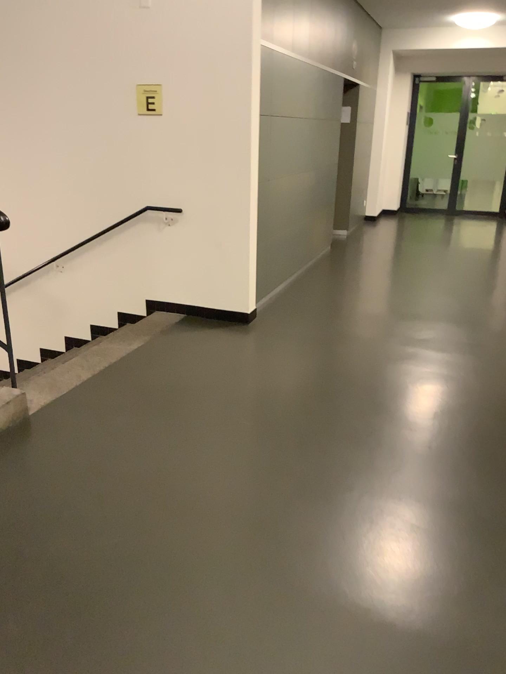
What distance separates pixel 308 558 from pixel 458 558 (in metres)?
0.56

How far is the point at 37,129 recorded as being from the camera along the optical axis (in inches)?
185

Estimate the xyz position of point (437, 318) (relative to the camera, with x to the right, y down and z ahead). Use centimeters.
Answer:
(156, -9, 471)

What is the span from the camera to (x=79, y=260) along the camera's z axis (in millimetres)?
4969

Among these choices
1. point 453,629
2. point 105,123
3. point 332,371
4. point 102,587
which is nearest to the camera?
point 453,629

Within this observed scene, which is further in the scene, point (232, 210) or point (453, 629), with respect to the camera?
point (232, 210)

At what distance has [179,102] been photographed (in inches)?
166

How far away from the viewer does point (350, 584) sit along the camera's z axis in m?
1.95

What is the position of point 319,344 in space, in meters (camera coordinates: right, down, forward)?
(0.49, 0.11, 4.12)

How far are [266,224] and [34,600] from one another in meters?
3.57

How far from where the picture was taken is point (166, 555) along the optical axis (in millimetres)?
2062

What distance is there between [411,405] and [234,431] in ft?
3.45

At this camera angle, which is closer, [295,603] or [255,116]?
[295,603]

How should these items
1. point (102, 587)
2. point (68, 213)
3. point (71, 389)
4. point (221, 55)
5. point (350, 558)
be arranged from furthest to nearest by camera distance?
point (68, 213) > point (221, 55) > point (71, 389) > point (350, 558) > point (102, 587)

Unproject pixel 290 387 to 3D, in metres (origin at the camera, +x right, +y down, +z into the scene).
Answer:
(0.23, 0.35, 3.45)

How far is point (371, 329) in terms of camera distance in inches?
175

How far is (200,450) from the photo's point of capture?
2.75 meters

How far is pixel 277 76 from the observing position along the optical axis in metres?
4.61

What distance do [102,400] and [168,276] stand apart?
1745 millimetres

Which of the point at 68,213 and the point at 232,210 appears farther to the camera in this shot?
the point at 68,213

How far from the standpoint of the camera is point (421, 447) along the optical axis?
2.80 meters

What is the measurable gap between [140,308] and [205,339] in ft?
3.33

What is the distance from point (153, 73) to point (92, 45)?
0.56m
